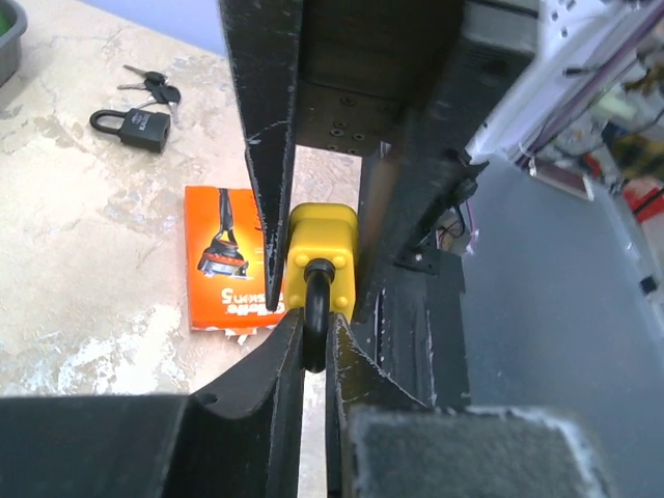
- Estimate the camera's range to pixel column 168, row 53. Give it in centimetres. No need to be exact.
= 64
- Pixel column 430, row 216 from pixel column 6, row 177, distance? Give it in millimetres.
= 496
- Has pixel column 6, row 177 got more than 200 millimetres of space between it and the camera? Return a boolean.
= True
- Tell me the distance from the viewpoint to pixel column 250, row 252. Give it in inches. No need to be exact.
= 18
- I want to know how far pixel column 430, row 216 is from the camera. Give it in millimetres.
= 562
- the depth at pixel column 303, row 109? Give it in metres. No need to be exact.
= 0.16
